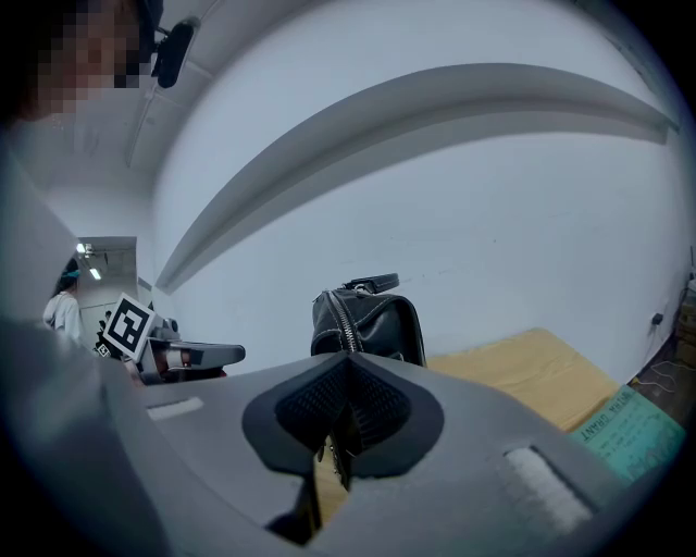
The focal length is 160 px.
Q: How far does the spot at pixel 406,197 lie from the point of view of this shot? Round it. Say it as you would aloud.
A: Forty-two centimetres
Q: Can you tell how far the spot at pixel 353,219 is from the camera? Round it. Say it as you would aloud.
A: Forty-nine centimetres
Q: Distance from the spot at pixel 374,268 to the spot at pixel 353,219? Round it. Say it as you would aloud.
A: Sixteen centimetres
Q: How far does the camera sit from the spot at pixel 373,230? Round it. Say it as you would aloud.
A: Forty-seven centimetres
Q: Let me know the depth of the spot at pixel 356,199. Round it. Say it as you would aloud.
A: Forty-seven centimetres
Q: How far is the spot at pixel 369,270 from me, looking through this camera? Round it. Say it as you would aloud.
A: Forty-nine centimetres
